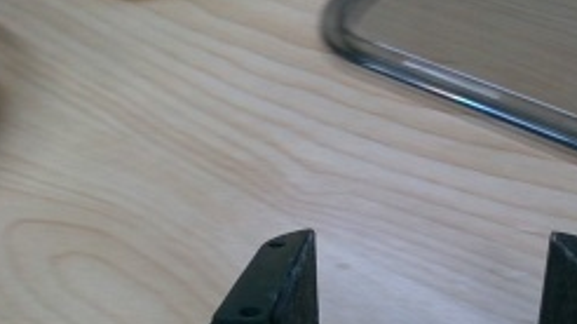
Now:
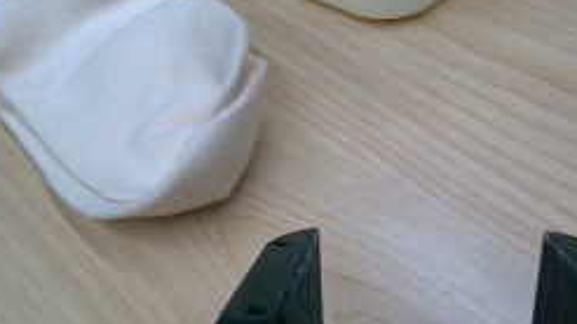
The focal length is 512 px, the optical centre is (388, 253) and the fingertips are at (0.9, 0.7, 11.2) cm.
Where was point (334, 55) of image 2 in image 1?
[85, 29]
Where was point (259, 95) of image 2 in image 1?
out of view
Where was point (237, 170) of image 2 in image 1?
out of view
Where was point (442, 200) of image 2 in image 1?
[166, 148]
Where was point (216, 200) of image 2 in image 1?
out of view
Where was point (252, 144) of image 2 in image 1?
out of view
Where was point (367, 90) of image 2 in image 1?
[110, 58]
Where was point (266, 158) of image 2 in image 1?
out of view
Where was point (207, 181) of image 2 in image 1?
out of view
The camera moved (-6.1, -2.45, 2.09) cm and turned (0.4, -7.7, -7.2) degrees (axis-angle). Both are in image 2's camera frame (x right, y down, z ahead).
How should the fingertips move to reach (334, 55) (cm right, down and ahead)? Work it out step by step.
In image 1: (85, 29)
Lens distortion: small
With the camera's turn undone = (85, 29) rotated by (-0.4, 7.7, 7.2) degrees = (200, 17)
Disparity in x = 200 - 334 = -134 px
Pixels from centre = 200 - 388 = -188 px
Depth = (focal length * move right - pixels from centre * move ahead) / disparity = (512 * (-6.1) - (-188) * 2.09) / (-134) = (-3123.2 - (-392.92)) / (-134) = -2730.28 / (-134) = 20.4 cm
Right of the camera = (x - centre x) * depth / focal length = (334 - 388) * 20.4 / 512 = -2.2 cm
Down from the camera = (y - centre y) * depth / focal length = (55 - 253) * 20.4 / 512 = -7.9 cm
From the fingertips = (right, down, depth) - fingertips = (-2.2, -7.9, 20.4) - (0.9, 0.7, 11.2) = (-3.1, -8.6, 9.2) cm
Is that point where the fingertips would close? no
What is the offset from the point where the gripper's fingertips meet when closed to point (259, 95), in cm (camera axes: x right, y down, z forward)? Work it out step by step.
In image 1: out of view, so can't triangulate
Estimated depth: about 15.0 cm
Right of the camera = (x - centre x) * depth / focal length = (259 - 388) * 15.0 / 512 = -3.8 cm
Down from the camera = (y - centre y) * depth / focal length = (95 - 253) * 15.0 / 512 = -4.6 cm
From the fingertips = (right, down, depth) - fingertips = (-3.8, -4.6, 15.0) - (0.9, 0.7, 11.2) = (-4.7, -5.3, 3.8) cm
Is that point where the fingertips would close? no
